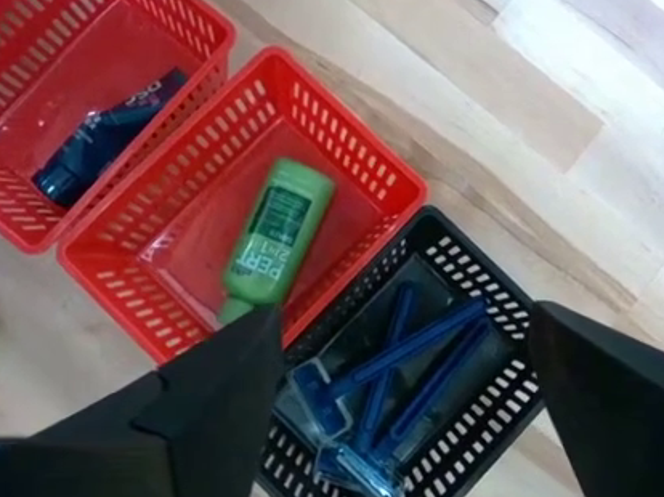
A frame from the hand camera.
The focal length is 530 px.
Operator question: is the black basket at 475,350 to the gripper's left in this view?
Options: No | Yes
No
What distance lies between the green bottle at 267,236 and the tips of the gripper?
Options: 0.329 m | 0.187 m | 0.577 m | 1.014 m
0.187 m
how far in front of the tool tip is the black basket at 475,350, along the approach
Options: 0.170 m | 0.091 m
0.170 m
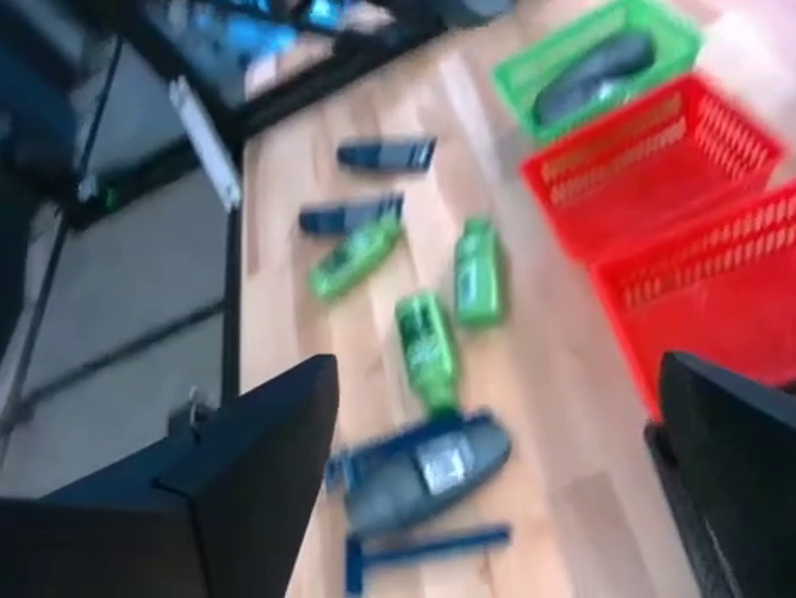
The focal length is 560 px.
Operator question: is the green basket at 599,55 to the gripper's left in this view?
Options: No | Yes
No
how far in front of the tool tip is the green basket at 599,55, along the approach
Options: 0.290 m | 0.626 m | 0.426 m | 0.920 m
0.426 m
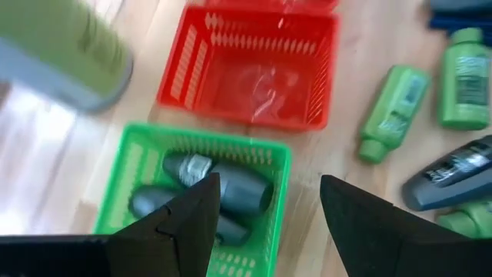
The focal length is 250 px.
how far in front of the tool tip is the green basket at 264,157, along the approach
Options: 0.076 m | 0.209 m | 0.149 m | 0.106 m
0.106 m
